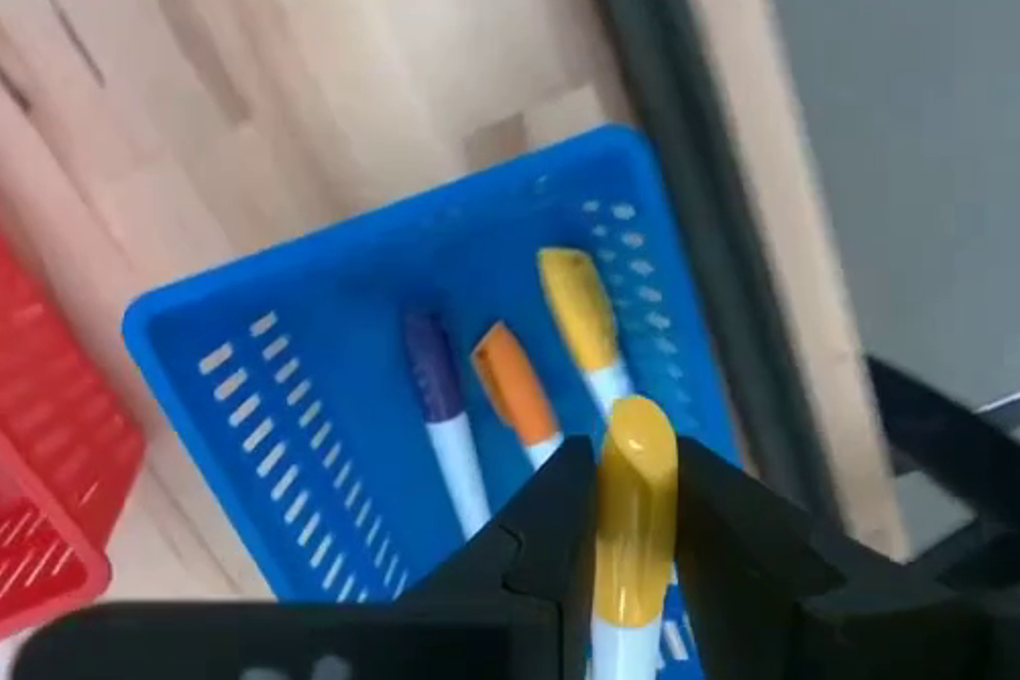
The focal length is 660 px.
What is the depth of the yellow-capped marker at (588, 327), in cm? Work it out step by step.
Actual size ≈ 1.5 cm
Edge pixels: (563, 337), (613, 319)
Apparent size = √((613 − 563)² + (337 − 319)²) = 53 px
Depth = focal length × actual size / apparent size = 660 × 1.5 / 53 = 18.7 cm
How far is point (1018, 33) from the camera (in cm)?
101.2
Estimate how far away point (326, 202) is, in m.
0.177
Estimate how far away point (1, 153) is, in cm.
16.8
